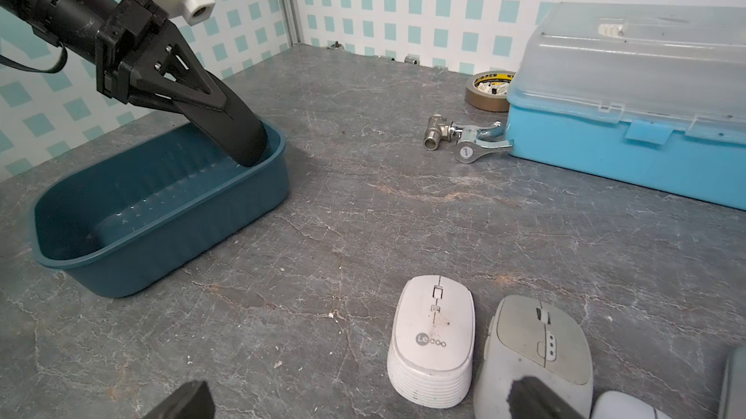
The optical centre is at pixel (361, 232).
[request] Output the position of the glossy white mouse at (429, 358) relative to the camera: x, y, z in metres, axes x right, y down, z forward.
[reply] (0.046, 0.084, 0.213)
